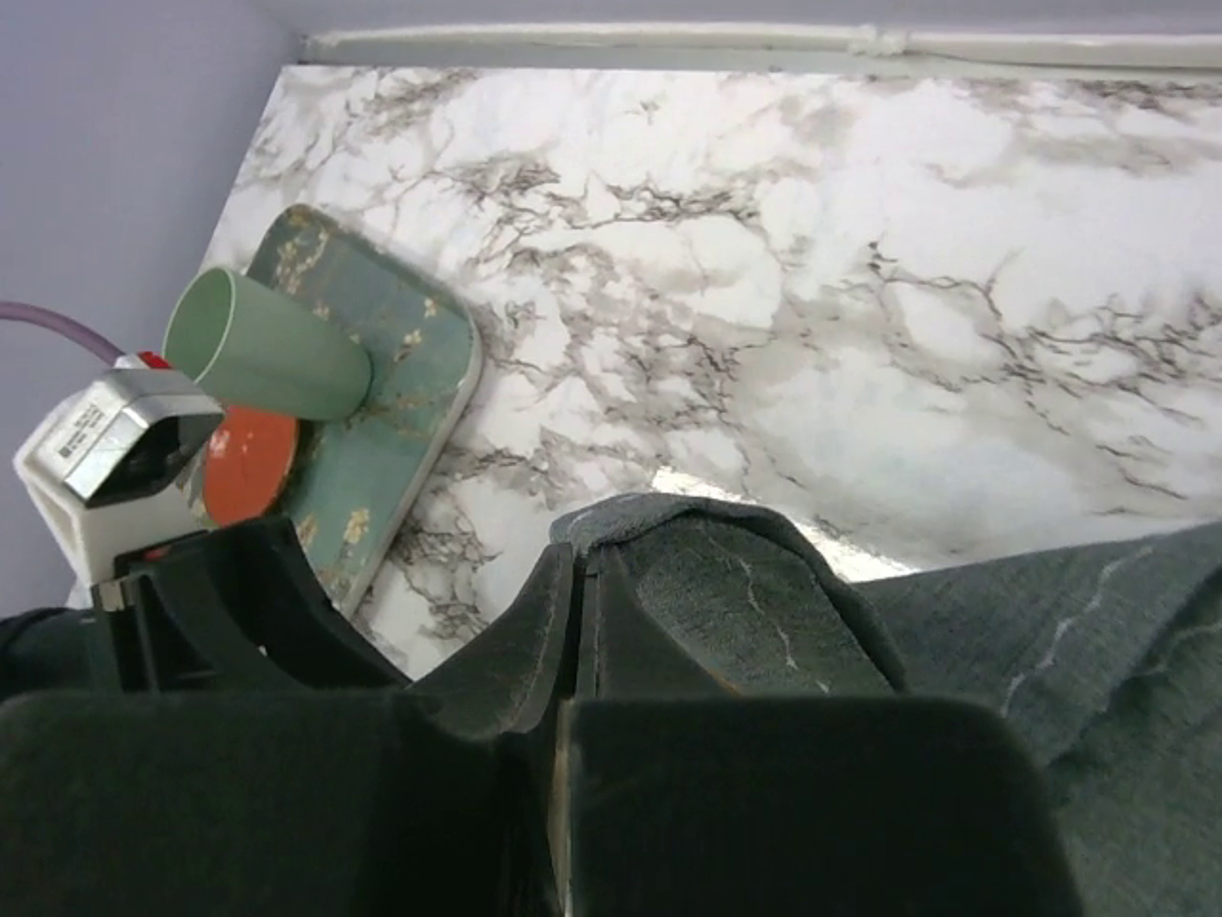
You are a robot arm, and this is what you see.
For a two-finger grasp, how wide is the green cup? 6.8 cm wide.
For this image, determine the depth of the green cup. 42.1 cm.
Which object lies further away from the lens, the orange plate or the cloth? That's the orange plate.
